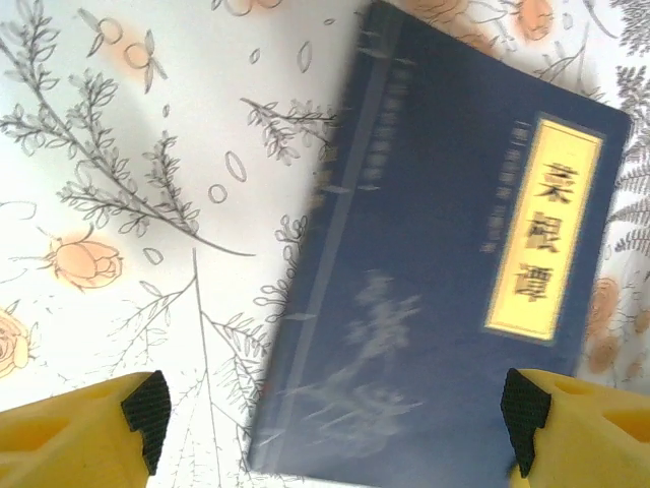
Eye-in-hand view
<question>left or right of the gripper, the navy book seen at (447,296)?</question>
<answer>right</answer>
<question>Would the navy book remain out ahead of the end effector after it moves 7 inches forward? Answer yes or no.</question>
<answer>No.</answer>
